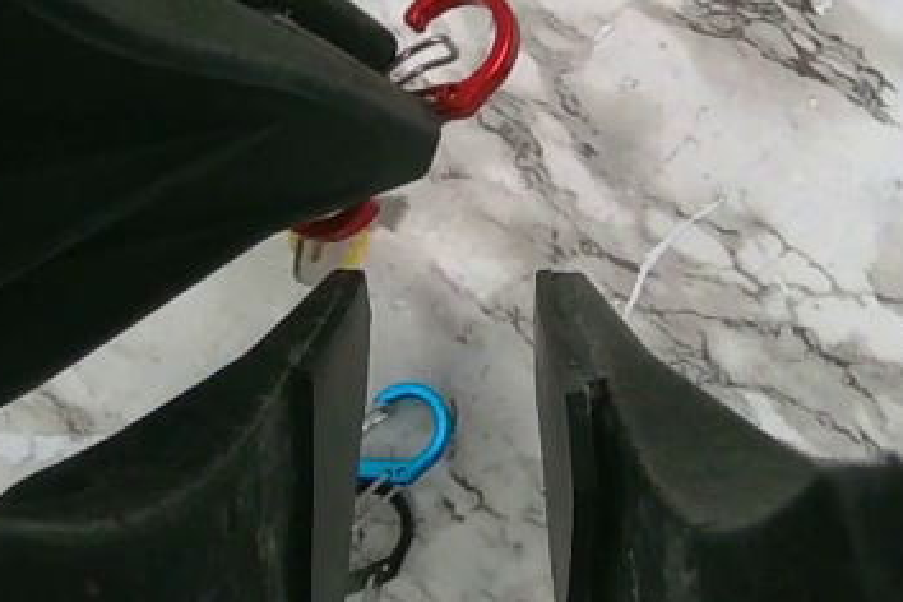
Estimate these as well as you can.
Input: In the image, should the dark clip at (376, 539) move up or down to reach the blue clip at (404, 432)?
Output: Up
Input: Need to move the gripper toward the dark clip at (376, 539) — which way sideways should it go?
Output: Left
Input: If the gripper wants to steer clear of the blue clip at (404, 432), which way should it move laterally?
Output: Right
